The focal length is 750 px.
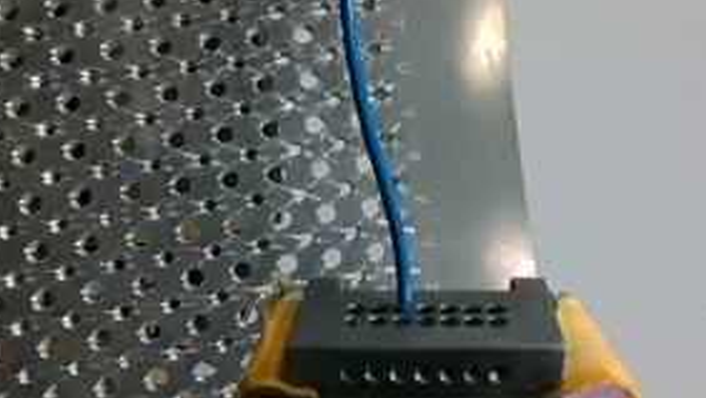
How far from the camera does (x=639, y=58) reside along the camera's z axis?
1.171 ft

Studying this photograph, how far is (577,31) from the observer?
13.94 inches

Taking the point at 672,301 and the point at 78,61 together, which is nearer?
the point at 78,61

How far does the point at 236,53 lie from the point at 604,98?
0.172m

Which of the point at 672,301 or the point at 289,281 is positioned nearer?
the point at 289,281

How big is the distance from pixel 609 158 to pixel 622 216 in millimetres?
28

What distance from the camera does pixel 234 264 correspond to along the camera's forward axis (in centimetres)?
33.0

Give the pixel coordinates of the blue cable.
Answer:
(374, 136)

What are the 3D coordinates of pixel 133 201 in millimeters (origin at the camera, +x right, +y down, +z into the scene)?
(-92, 1, 329)

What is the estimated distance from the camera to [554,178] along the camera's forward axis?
0.351 m

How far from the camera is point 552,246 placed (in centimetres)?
35.1

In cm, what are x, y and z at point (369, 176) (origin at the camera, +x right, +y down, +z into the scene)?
(0.7, -1.0, 33.6)

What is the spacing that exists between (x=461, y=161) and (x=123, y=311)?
160mm

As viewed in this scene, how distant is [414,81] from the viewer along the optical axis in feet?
1.116

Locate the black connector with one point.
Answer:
[426, 344]

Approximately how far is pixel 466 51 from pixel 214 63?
0.368ft

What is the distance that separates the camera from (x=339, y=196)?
33.5 cm

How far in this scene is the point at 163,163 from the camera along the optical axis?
0.330m
